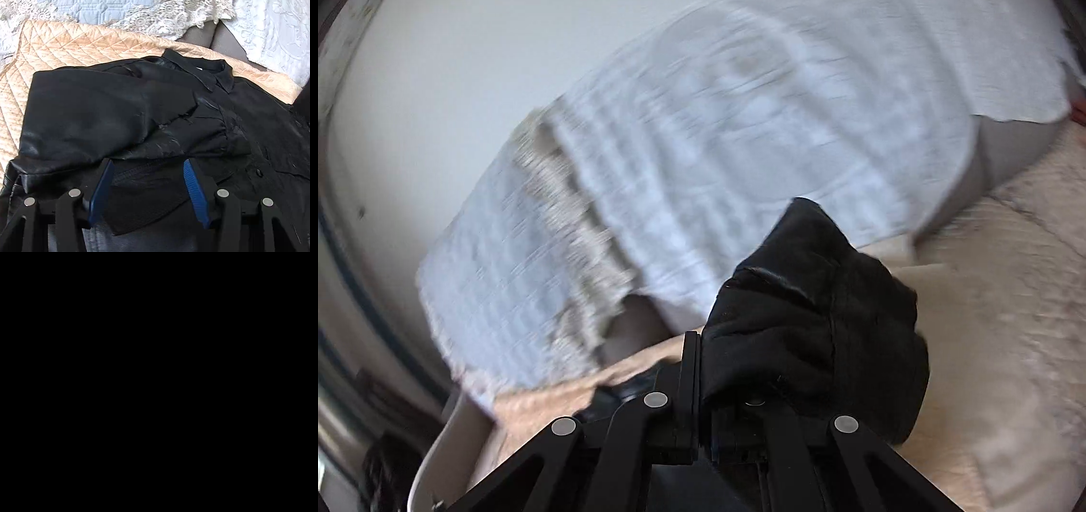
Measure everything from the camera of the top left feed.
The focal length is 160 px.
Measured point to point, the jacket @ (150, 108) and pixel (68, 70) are 6 in apart.
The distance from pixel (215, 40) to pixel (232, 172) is 17 in.
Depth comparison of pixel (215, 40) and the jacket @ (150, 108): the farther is pixel (215, 40).
